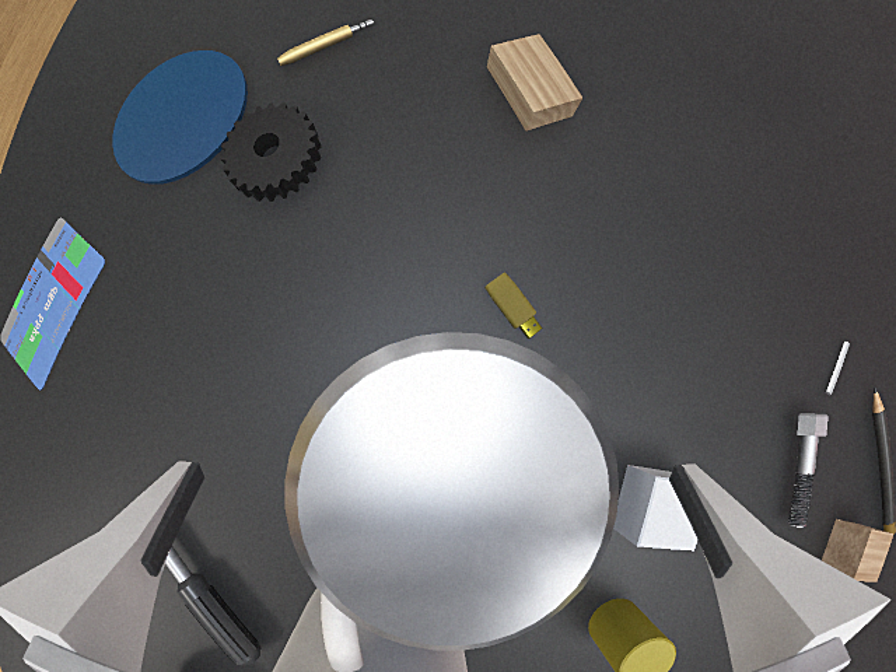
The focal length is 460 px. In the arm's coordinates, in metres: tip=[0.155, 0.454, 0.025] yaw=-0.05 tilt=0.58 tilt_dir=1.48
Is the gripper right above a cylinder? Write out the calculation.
Cylinder: pixel (630, 639)
Where the gripper would land: (430, 430)
Gap right in the image ≈ 0.085 m
Gap up in the image ≈ -0.092 m
Image right, in the arm's axes = (cos(yaw), sin(yaw)) = (cos(-0.05), sin(-0.05)) = (0.999, -0.050)
Image up, in the arm's axes = (-sin(yaw), cos(yaw)) = (0.050, 0.999)
Move = gap right × image right + gap up × image up = 0.085 × (0.999, -0.050) + (-0.092) × (0.050, 0.999) = (0.080, -0.096) m
New position = tip + move = (0.155, 0.454) + (0.080, -0.096) = (0.235, 0.358) m
Length of the move = √(0.080² + (-0.096)²) = 0.125 m
Lined up (within 0.02 m)? 0.125 ≥ 0.02, so no
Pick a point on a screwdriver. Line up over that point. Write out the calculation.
Screwdriver: pixel (213, 613)
Where the gripper would land: (430, 430)
Gap right in the image ≈ -0.103 m
Gap up in the image ≈ -0.092 m
Image right, in the arm's axes = (cos(yaw), sin(yaw)) = (cos(-0.05), sin(-0.05)) = (0.999, -0.050)
Image up, in the arm's axes = (-sin(yaw), cos(yaw)) = (0.050, 0.999)
Move = gap right × image right + gap up × image up = -0.103 × (0.999, -0.050) + (-0.092) × (0.050, 0.999) = (-0.107, -0.087) m
New position = tip + move = (0.155, 0.454) + (-0.107, -0.087) = (0.048, 0.367) m
Length of the move = √((-0.107)² + (-0.087)²) = 0.138 m
Already lined up (within 0.02 m)? 0.138 ≥ 0.02, so no
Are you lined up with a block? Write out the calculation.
Block: pixel (653, 511)
Where the gripper would land: (430, 430)
Gap right in the image ≈ 0.092 m
Gap up in the image ≈ -0.034 m
Image right, in the arm's axes = (cos(yaw), sin(yaw)) = (cos(-0.05), sin(-0.05)) = (0.999, -0.050)
Image up, in the arm's axes = (-sin(yaw), cos(yaw)) = (0.050, 0.999)
Move = gap right × image right + gap up × image up = 0.092 × (0.999, -0.050) + (-0.034) × (0.050, 0.999) = (0.090, -0.039) m
New position = tip + move = (0.155, 0.454) + (0.090, -0.039) = (0.245, 0.415) m
Length of the move = √(0.090² + (-0.039)²) = 0.098 m
Lined up (within 0.02 m)? 0.098 ≥ 0.02, so no
